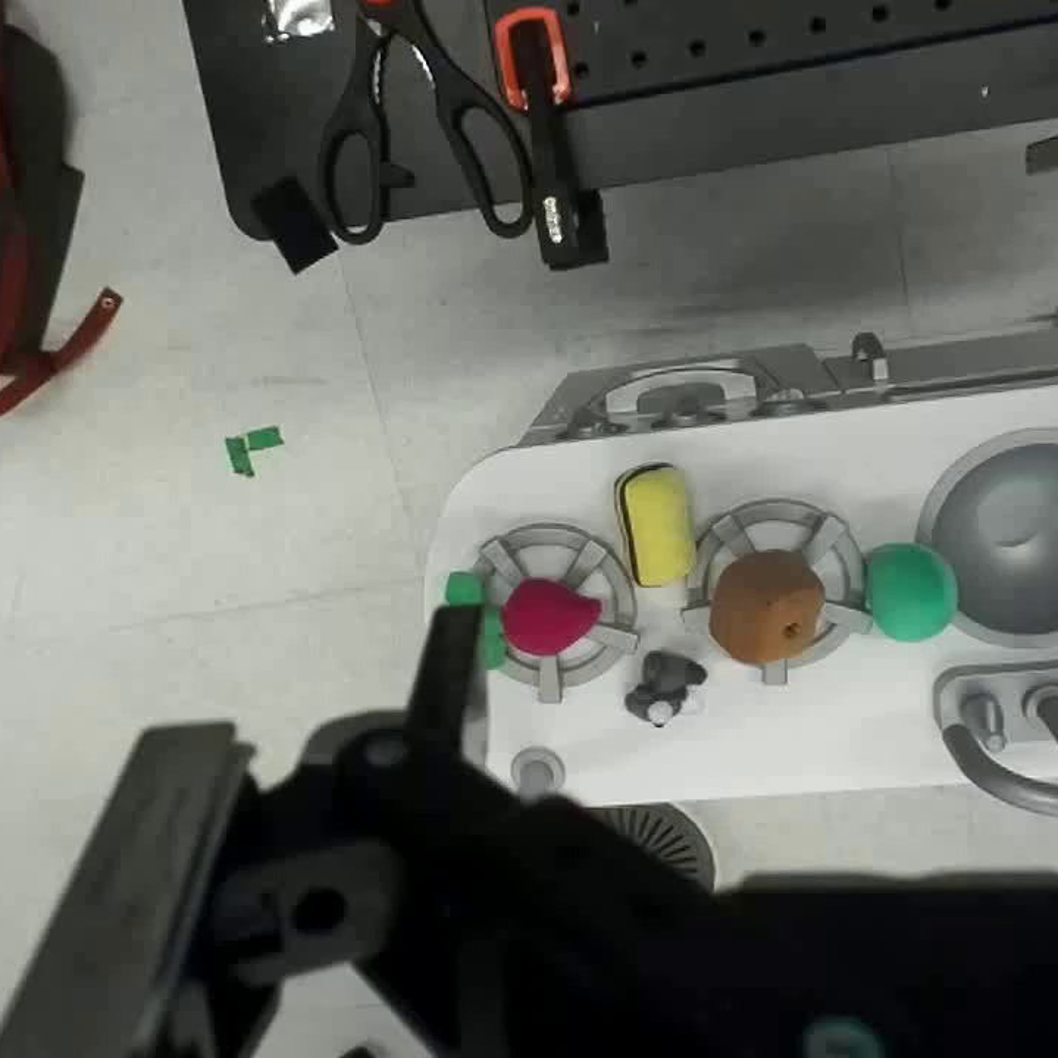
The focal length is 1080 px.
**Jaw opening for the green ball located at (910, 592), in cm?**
Approximately 6.8 cm.

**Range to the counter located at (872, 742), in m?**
0.850 m or so.

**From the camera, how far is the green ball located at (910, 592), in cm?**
Roughly 74.7 cm from the viewpoint.

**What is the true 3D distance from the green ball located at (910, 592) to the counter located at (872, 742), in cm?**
16.1 cm

